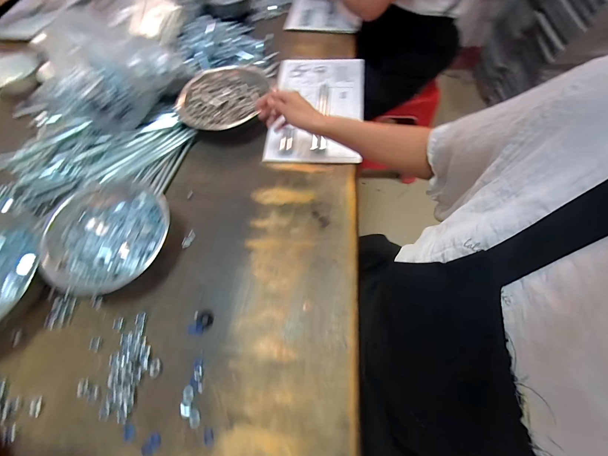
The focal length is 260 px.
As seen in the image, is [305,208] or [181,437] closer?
[181,437]

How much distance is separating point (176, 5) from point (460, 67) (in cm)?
181.6

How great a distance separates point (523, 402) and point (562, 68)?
1.683 m

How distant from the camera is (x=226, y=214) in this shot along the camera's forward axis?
1.837 feet

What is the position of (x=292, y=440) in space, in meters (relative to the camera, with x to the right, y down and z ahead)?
(-0.017, 0.310, 0.383)

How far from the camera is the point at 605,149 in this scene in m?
0.168

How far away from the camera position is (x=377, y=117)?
1.123m

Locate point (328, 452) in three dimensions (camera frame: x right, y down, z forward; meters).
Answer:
(0.035, 0.320, 0.375)

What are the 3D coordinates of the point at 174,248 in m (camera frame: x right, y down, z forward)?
(-0.255, 0.040, 0.519)

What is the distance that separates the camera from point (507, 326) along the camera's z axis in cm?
19.8

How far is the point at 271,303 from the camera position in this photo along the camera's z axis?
469 millimetres

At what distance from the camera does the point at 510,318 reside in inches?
7.74

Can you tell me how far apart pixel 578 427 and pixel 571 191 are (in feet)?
0.474

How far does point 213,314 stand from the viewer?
46.4 centimetres

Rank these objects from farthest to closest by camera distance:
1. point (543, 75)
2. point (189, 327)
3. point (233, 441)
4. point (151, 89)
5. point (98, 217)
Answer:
point (543, 75), point (151, 89), point (98, 217), point (189, 327), point (233, 441)

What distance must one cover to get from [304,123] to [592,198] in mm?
419

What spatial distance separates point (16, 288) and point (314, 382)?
56.3 centimetres

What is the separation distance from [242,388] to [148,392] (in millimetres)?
146

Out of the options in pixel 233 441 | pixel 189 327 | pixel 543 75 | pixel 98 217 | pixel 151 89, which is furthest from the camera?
pixel 543 75

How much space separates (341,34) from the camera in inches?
33.15

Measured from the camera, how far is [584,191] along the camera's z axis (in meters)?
0.172

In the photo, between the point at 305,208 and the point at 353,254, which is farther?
the point at 305,208
